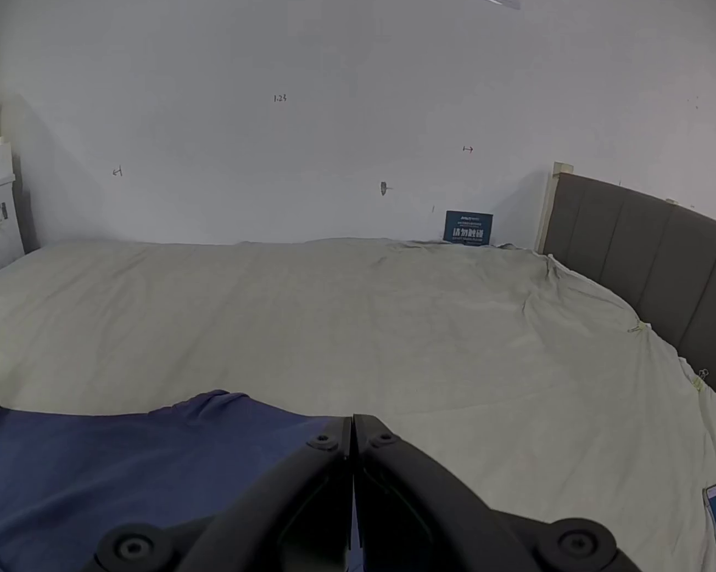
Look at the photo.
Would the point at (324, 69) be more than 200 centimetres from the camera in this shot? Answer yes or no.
no
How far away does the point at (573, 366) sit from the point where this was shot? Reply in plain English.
Around 43.1 centimetres.
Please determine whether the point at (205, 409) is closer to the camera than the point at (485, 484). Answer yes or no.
no
